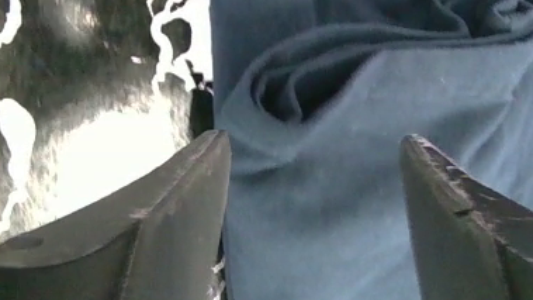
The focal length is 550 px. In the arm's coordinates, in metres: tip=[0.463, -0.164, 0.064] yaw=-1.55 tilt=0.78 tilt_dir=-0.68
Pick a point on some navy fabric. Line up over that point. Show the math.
Navy fabric: at (373, 23)
Going straight down, the gripper lands at: (271, 121)
Gap right in the image: about 0.048 m
Gap up in the image: about 0.024 m
Image right, in the arm's axes = (cos(yaw), sin(yaw)) = (cos(-1.55), sin(-1.55)) = (0.021, -1.000)
Image up, in the arm's axes = (-sin(yaw), cos(yaw)) = (1.000, 0.021)
Move = gap right * image right + gap up * image up = 0.048 * (0.021, -1.000) + 0.024 * (1.000, 0.021) = (0.025, -0.047) m
New position = tip + move = (0.463, -0.164) + (0.025, -0.047) = (0.488, -0.211) m
Distance to move = sqrt(0.025^2 + (-0.047)^2) = 0.053 m
Lined up before moving (within 0.02 m)? 0.053 >= 0.02, so no
